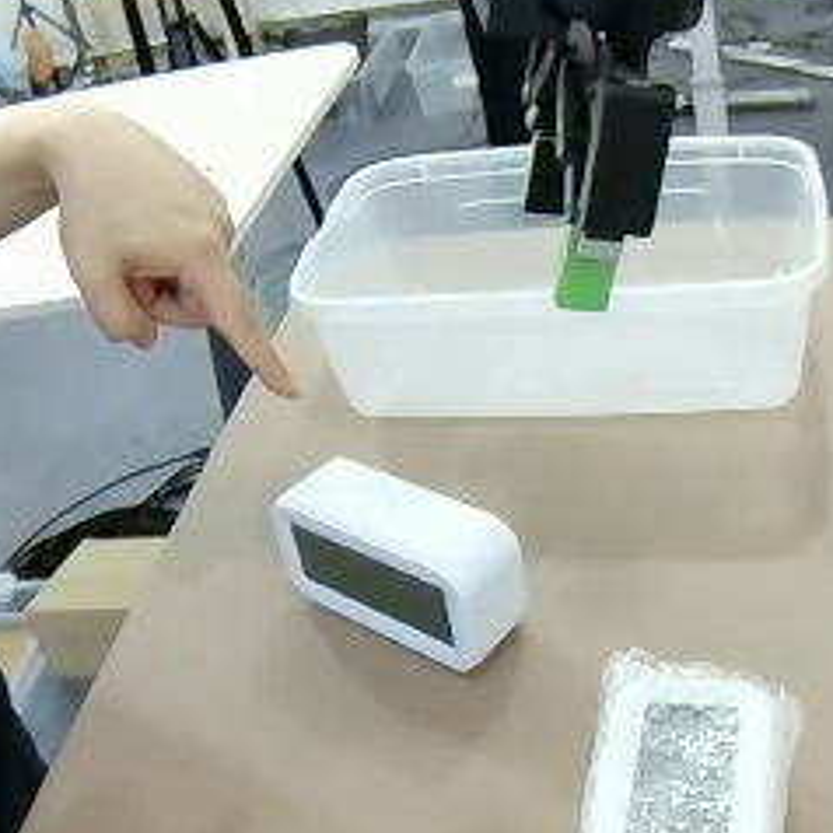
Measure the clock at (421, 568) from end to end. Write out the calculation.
Actual size ~ 14.0 cm
Edge pixels: (278, 501), (522, 615)
Size in the image = sqrt((522 - 278)**2 + (615 - 501)**2) = 269 px
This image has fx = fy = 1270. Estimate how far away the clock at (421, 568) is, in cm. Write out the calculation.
Distance from the camera = focal length * actual size / size in the image = 1270 * 14.0 / 269 = 66.1 cm
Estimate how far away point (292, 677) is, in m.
0.668
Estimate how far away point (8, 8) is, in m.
4.127
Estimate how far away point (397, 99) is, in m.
3.499
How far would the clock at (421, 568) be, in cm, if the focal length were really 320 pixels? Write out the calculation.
Distance from the camera = focal length * actual size / size in the image = 320 * 14.0 / 269 = 16.7 cm
